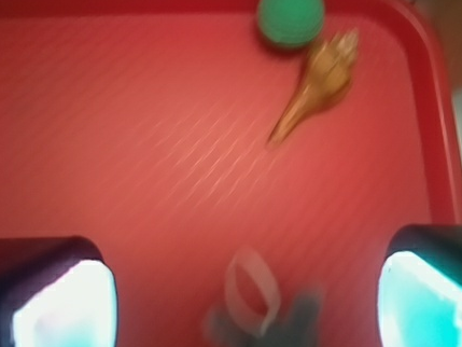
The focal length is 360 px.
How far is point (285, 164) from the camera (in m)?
0.213
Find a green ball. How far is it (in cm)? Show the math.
Pixel: (291, 5)
Edges: (257, 13), (323, 13)
Span in pixels = 323 - 257 = 66 px
Physical span ≈ 3.8 cm
Distance from the camera = focal length × physical span / span in pixels = 360 × 3.8 / 66 = 20.7 cm
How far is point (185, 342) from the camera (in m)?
0.187
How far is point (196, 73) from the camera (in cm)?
22.1
